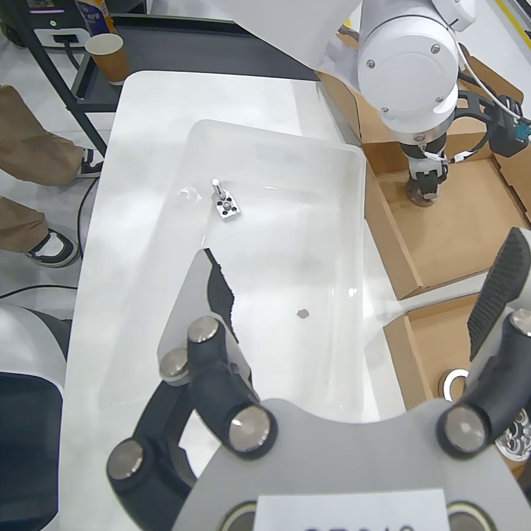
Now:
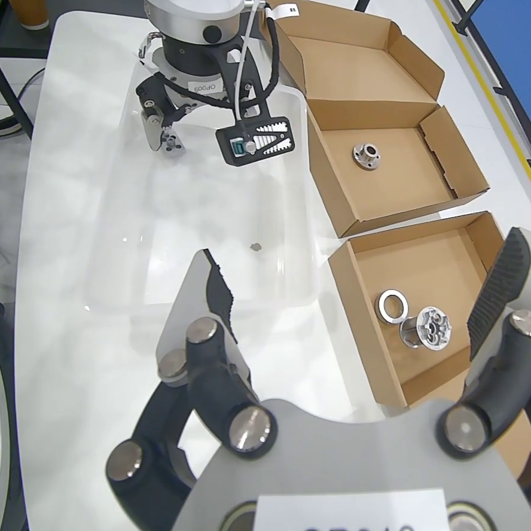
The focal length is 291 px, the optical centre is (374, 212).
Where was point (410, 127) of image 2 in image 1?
[482, 158]
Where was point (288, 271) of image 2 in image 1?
[339, 343]
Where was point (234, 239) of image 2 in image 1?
[282, 305]
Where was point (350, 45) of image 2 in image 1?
hidden
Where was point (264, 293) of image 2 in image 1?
[311, 370]
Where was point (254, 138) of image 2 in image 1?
moved
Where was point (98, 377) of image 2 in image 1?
hidden
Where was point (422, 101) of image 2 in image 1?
hidden
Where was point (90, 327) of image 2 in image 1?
[135, 404]
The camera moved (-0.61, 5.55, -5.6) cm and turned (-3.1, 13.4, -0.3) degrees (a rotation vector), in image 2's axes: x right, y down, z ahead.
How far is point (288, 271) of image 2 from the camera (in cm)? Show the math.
Match in image 1: (339, 343)
Lens distortion: small
Corrected for the turn = (339, 343) rotated by (3.1, -13.4, 0.3) degrees = (268, 331)
Parallax in y = 331 - 271 = 60 px
Pixels from centre = 331 - 212 = 119 px
Depth = (focal length × move down - pixels from centre × move ahead) / parallax = (291 × 5.55 - 119 × (-5.6)) / 60 = (1615.05 - (-666.4)) / 60 = 2281.45 / 60 = 38.0 cm
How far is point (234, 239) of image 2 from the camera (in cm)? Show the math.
Match in image 1: (282, 305)
Lens distortion: small
Corrected for the turn = (282, 305) rotated by (3.1, -13.4, 0.3) degrees = (201, 296)
Parallax in y = 296 - 239 = 57 px
Pixels from centre = 296 - 212 = 84 px
Depth = (focal length × move down - pixels from centre × move ahead) / parallax = (291 × 5.55 - 84 × (-5.6)) / 57 = (1615.05 - (-470.4)) / 57 = 2085.45 / 57 = 36.6 cm
